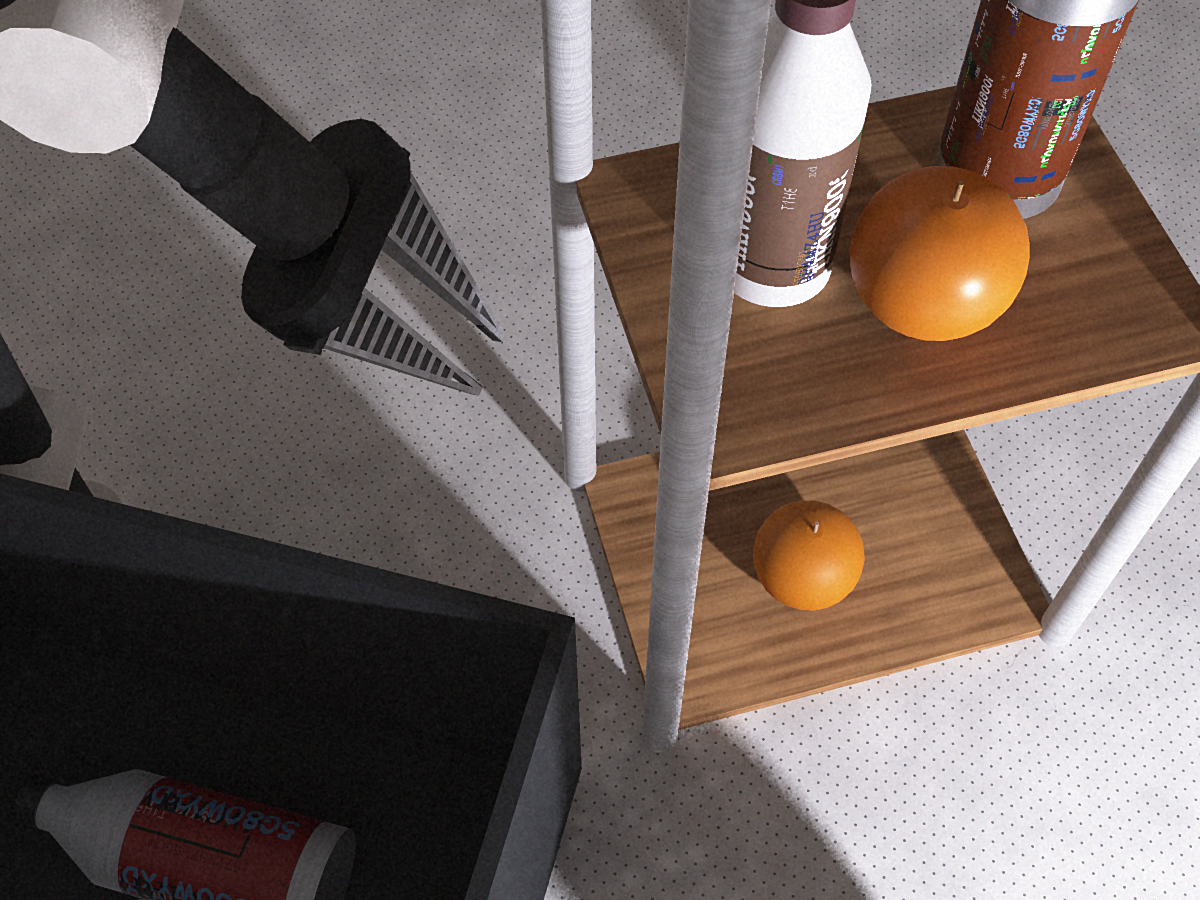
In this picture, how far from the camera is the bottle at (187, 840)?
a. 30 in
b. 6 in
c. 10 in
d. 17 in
a. 30 in
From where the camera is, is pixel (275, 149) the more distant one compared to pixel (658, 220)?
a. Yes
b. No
b. No
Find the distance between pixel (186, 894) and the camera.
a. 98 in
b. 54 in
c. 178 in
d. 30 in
d. 30 in
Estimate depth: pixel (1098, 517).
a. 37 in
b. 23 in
a. 37 in
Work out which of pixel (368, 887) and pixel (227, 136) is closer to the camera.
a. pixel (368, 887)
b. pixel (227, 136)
b. pixel (227, 136)
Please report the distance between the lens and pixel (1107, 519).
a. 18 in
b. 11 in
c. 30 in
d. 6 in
c. 30 in
